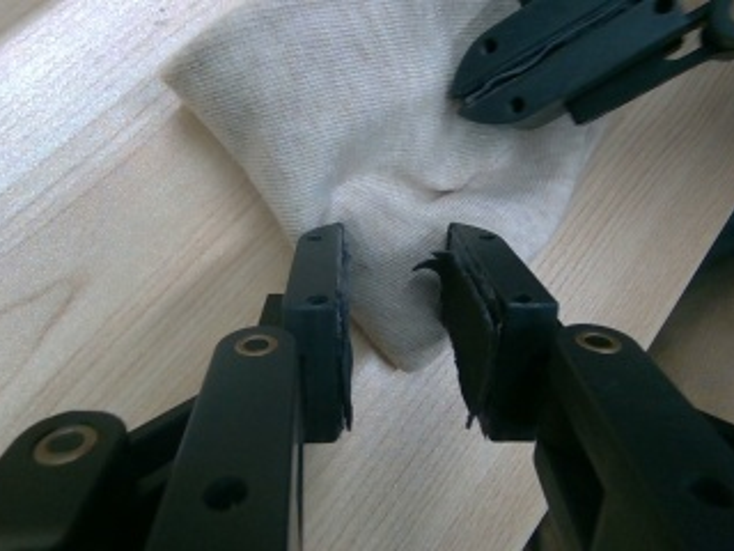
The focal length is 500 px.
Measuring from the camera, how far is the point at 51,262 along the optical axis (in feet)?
0.323

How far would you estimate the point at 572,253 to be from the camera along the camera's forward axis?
14.2 cm

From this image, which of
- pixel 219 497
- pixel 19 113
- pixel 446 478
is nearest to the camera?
pixel 219 497

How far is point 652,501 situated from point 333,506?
8.4 cm

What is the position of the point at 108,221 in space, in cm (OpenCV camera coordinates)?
(-5.4, -1.1, 10.2)

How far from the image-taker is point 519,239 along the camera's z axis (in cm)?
10.9

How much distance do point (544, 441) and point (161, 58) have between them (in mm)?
106

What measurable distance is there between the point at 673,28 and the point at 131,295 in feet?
0.365

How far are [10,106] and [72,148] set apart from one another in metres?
0.013

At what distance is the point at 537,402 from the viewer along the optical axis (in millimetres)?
73

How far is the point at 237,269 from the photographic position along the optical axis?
11.1 cm

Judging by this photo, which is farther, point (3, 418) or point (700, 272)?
point (700, 272)

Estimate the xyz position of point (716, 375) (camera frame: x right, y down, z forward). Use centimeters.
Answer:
(12.4, 3.5, 17.6)

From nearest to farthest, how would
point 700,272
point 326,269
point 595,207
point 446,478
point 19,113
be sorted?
point 326,269 → point 19,113 → point 446,478 → point 595,207 → point 700,272

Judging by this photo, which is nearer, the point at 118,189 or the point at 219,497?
the point at 219,497

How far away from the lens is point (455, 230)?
3.63 inches

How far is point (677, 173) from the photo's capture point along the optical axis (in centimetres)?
15.8

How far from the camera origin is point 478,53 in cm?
9.6

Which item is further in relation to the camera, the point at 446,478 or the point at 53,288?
the point at 446,478

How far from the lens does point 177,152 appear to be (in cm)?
10.8

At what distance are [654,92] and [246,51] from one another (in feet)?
0.434

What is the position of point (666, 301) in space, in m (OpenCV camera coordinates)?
(0.092, 0.008, 0.153)
